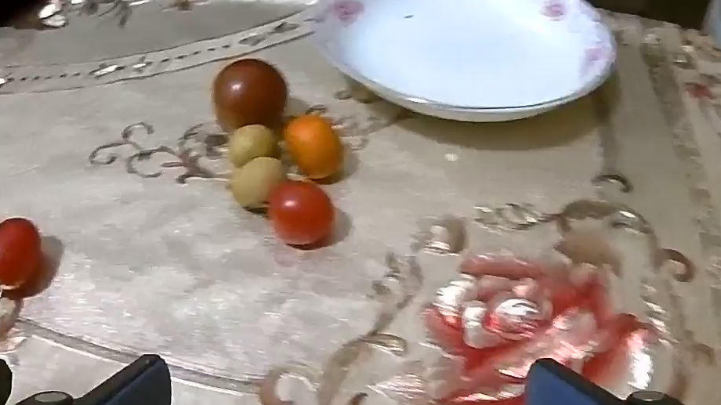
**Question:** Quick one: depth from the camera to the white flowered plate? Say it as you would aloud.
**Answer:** thirty-seven centimetres

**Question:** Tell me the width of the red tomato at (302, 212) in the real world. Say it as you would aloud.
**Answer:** three centimetres

